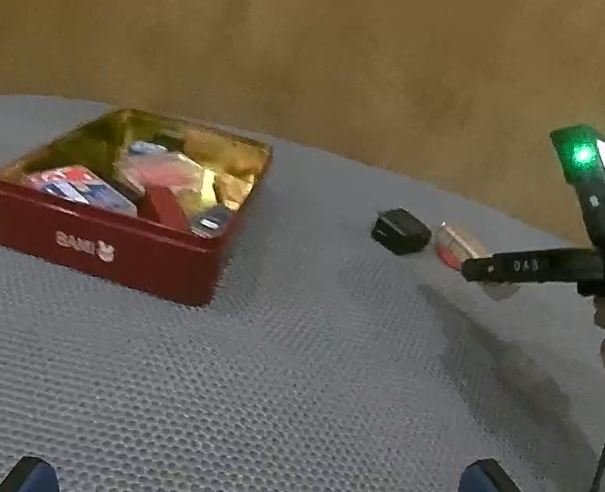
In the real scene, pixel x=44, y=151 and pixel x=374, y=424 are separated by 13 inches, point to point.
Pixel x=146, y=279 sits 12 inches from the camera.
The range from the camera to pixel x=187, y=160 is 18 inches.
Looking through the camera, pixel x=374, y=424 is about 11 inches away.
How much farther pixel x=495, y=212 is than pixel x=250, y=334 from the camera: 17 inches.
In this image, the depth of pixel x=44, y=151 is roughly 14 inches.
The picture puts pixel x=197, y=334 at a depth of 12 inches.
As the crow flies, pixel x=146, y=279 to pixel x=197, y=334 is 2 inches.
